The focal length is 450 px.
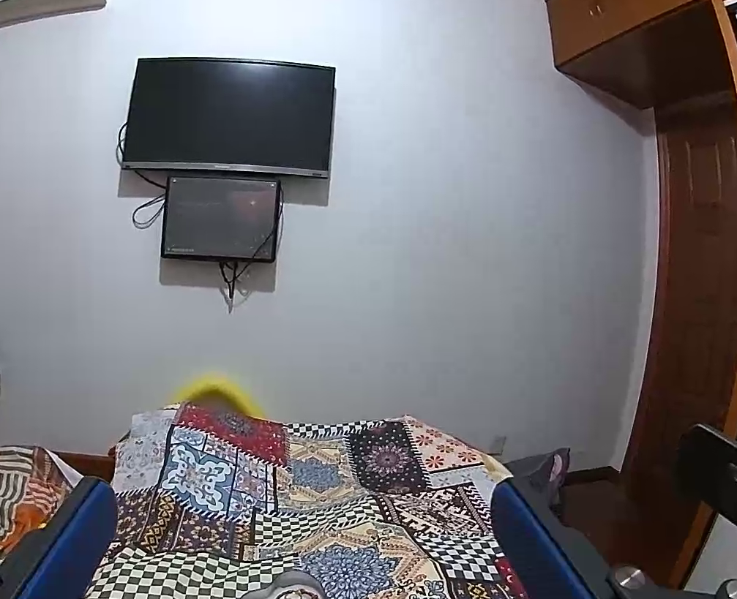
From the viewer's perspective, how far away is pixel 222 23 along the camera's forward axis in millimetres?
1460

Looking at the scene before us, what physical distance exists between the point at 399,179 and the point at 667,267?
1.462m

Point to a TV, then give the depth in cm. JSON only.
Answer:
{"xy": [230, 115], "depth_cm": 144.1}

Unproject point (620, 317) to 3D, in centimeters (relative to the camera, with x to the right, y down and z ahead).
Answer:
(130.7, 5.6, 206.8)

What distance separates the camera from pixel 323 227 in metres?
1.628

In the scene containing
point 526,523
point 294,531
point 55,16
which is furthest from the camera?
point 55,16

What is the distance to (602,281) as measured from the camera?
2.013 meters

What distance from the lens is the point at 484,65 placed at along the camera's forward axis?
1.764 metres

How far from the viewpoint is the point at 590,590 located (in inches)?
2.64

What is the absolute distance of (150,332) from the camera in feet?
4.862

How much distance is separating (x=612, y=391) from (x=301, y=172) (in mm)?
1860

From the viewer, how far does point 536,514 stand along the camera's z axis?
0.311 ft

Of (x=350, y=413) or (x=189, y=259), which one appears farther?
(x=350, y=413)

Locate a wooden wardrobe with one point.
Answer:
[697, 293]

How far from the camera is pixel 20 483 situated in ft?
2.507

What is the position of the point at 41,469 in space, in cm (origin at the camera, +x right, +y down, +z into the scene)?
(-78.7, 40.0, 82.2)

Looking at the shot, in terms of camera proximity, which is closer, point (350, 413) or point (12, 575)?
point (12, 575)

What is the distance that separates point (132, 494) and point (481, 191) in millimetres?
1643

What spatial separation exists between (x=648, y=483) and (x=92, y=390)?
2.595 metres
